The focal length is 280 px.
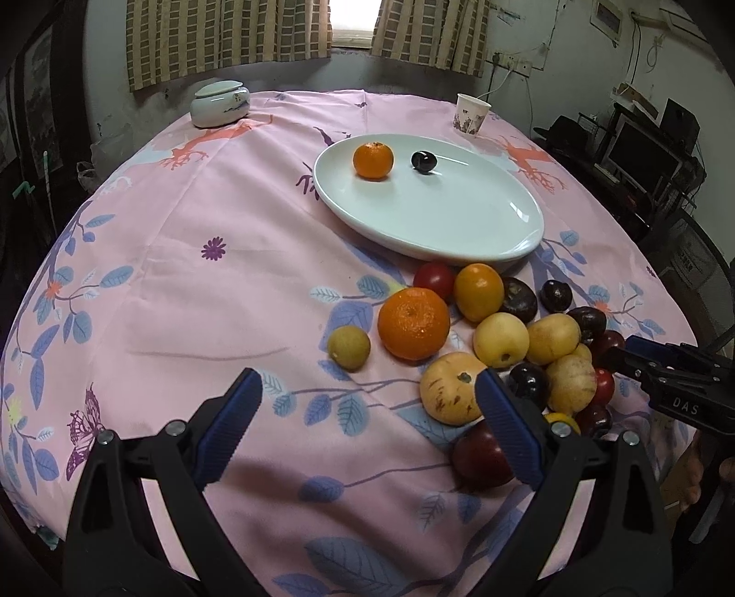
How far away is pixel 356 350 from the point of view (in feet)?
0.530

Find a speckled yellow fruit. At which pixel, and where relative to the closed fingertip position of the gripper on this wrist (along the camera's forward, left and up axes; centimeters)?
(448,391), offset (0.6, -4.2, -1.7)

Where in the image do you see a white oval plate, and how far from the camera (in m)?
(459, 220), 0.279 m

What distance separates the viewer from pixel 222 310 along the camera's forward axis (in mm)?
187

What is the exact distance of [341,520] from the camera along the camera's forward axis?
0.334ft

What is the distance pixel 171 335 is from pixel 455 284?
0.208 meters

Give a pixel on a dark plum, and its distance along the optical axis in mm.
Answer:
(423, 160), 321 mm

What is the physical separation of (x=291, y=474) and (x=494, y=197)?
352 mm

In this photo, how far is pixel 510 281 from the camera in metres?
0.210

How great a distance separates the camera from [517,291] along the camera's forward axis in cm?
20.3

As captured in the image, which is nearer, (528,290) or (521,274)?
(528,290)

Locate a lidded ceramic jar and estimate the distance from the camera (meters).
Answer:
[219,102], 0.412 meters

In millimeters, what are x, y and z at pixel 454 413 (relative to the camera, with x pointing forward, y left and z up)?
(131, -45, -63)

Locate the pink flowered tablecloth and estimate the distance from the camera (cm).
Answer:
(206, 299), 19.1 cm

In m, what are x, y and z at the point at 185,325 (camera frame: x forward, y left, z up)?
(0.174, 0.132, -0.024)

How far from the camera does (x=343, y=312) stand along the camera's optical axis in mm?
197

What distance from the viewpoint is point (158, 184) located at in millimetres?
291

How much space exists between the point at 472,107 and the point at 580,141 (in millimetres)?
977

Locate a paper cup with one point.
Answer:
(472,115)

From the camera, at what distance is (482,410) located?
0.099m

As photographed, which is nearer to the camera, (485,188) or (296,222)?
(296,222)

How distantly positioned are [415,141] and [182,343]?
37.0 centimetres

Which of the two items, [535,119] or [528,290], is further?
[535,119]
